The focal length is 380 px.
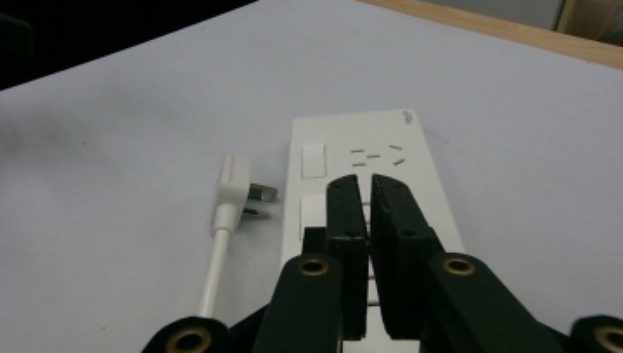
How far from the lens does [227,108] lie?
328mm

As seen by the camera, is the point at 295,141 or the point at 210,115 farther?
the point at 210,115

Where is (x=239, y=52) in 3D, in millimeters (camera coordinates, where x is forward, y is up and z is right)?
(409, 132, -76)

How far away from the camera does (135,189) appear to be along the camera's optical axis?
0.861 feet

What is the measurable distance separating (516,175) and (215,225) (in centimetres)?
18.2

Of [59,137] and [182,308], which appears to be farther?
[59,137]

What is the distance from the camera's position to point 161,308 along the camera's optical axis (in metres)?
0.192

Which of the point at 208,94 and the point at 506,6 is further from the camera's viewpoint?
the point at 506,6

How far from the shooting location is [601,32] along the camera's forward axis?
1458mm

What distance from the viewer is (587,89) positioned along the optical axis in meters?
0.287

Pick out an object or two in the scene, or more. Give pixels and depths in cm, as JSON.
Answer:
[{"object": "white switch", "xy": [312, 160], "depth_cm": 22.3}]

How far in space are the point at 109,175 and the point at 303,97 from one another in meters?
0.161

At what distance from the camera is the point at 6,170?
11.72 inches

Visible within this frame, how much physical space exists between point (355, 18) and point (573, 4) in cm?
108.7

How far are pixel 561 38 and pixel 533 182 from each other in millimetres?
268

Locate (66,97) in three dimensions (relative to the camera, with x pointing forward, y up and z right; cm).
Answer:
(37.7, 7.6, -23.7)

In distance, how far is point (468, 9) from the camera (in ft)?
4.402

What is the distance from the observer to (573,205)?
20.6 cm
